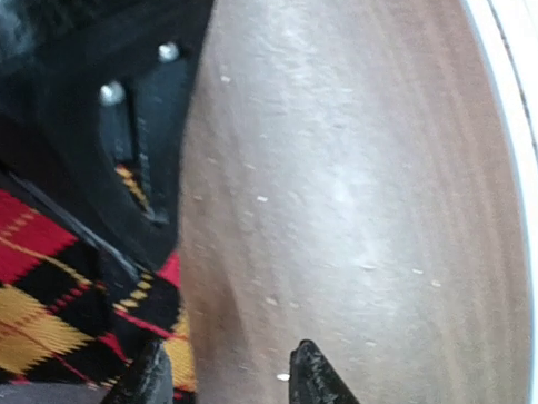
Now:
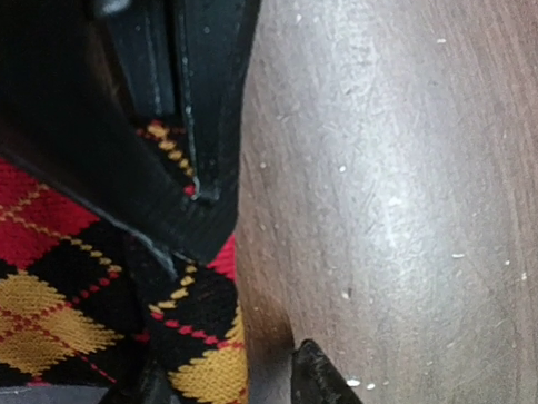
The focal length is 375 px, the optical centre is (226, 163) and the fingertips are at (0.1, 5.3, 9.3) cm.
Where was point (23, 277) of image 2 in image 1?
[9, 290]
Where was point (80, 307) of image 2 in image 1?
[57, 314]
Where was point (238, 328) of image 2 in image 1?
[186, 325]
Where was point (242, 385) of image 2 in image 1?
[192, 372]
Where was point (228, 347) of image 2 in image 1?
[179, 340]
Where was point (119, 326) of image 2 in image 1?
[89, 329]
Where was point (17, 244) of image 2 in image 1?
[4, 262]
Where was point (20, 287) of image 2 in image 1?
[6, 299]
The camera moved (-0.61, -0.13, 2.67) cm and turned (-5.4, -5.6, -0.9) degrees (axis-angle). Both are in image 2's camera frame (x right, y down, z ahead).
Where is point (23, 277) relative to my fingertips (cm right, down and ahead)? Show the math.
In image 1: (9, 290)
Lens distortion: too large to triangulate
Depth ≈ 9.3 cm
Right of the camera ≈ -5.8 cm
Down from the camera ≈ 3.2 cm
Offset = (right, down, depth) − fingertips = (-5.8, 3.2, 9.3) − (0.1, 5.3, 9.3) = (-5.9, -2.1, 0.0) cm
Between the fingers? no
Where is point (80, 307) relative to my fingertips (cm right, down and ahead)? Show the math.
In image 1: (57, 314)
Lens distortion: too large to triangulate
Depth ≈ 9.3 cm
Right of the camera ≈ -4.0 cm
Down from the camera ≈ 4.0 cm
Offset = (right, down, depth) − fingertips = (-4.0, 4.0, 9.3) − (0.1, 5.3, 9.3) = (-4.1, -1.3, 0.0) cm
Between the fingers? maybe
